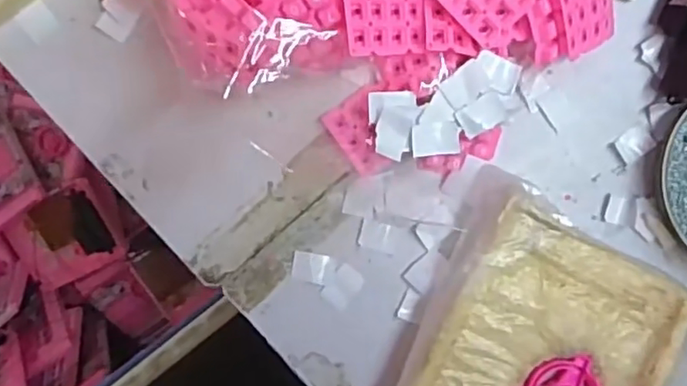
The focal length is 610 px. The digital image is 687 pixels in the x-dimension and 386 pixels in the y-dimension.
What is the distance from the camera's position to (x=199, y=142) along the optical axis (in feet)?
1.372

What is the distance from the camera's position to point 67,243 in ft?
3.242

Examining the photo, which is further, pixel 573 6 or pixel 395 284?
pixel 395 284

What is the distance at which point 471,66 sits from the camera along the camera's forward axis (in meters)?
0.379

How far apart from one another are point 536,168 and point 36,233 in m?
0.842

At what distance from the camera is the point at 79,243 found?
98.0 cm

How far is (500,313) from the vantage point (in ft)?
1.297

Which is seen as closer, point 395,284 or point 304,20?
point 304,20

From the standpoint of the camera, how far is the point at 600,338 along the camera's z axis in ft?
1.303

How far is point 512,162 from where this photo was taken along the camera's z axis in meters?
0.419

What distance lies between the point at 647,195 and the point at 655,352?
10.8cm

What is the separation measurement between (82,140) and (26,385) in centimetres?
66.1

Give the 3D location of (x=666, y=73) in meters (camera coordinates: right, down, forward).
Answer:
(0.223, -0.083, 0.404)

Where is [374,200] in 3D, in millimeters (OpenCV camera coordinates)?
(22, 5, 423)

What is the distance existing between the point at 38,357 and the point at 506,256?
843mm

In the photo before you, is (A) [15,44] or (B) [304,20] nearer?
(B) [304,20]

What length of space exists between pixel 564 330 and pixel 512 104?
15.5 cm

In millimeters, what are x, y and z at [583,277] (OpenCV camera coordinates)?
(157, 56, 388)

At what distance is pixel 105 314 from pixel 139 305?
55 millimetres

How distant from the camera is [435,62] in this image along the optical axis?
1.270ft

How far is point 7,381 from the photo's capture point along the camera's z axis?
3.054 feet
